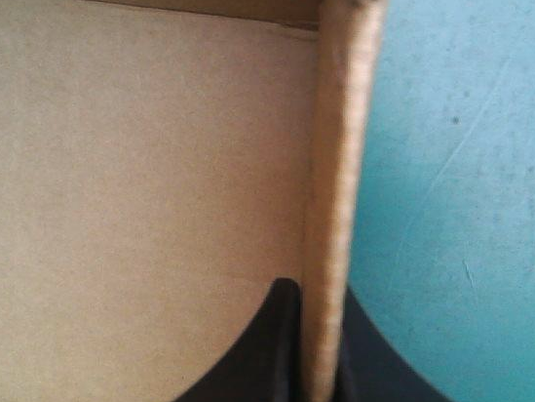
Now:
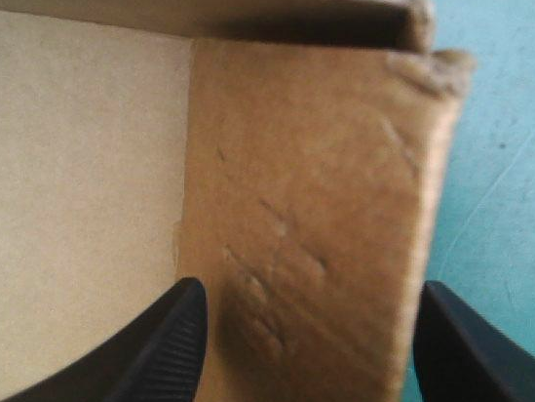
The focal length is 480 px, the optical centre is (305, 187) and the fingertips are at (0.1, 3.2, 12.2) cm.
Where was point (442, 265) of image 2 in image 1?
[400, 246]
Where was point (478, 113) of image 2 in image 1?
[431, 88]
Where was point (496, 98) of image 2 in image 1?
[448, 70]
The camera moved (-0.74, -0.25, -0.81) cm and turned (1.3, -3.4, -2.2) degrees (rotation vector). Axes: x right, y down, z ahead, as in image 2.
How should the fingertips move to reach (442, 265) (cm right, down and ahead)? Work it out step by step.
In image 1: (400, 246)
Lens distortion: small
Corrected for the turn = (400, 246) rotated by (-1.3, 3.4, 2.2) degrees = (428, 262)
Parallax in x = 428 - 442 = -14 px
Pixels from centre = 428 - 305 = 123 px
Depth = (focal length * move right - pixels from centre * move ahead) / parallax = (480 * (-0.74) - 123 * (-0.81)) / (-14) = (-355.2 - (-99.63)) / (-14) = -255.57 / (-14) = 18.3 cm
Right of the camera = (x - centre x) * depth / focal length = (442 - 305) * 18.3 / 480 = 5.2 cm
Down from the camera = (y - centre y) * depth / focal length = (265 - 187) * 18.3 / 480 = 3.0 cm
From the fingertips = (right, down, depth) - fingertips = (5.2, 3.0, 18.3) - (0.1, 3.2, 12.2) = (5.1, -0.2, 6.1) cm
Between the fingers? no
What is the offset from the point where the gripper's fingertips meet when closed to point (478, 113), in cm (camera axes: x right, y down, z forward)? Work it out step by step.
In image 1: (431, 88)
Lens distortion: small
Corrected for the turn = (431, 88) rotated by (-1.3, 3.4, 2.2) degrees = (465, 103)
Parallax in x = 465 - 478 = -13 px
Pixels from centre = 465 - 305 = 160 px
Depth = (focal length * move right - pixels from centre * move ahead) / parallax = (480 * (-0.74) - 160 * (-0.81)) / (-13) = (-355.2 - (-129.6)) / (-13) = -225.6 / (-13) = 17.4 cm
Right of the camera = (x - centre x) * depth / focal length = (478 - 305) * 17.4 / 480 = 6.3 cm
Down from the camera = (y - centre y) * depth / focal length = (113 - 187) * 17.4 / 480 = -2.7 cm
From the fingertips = (right, down, depth) - fingertips = (6.3, -2.7, 17.4) - (0.1, 3.2, 12.2) = (6.2, -5.9, 5.2) cm
Between the fingers? no
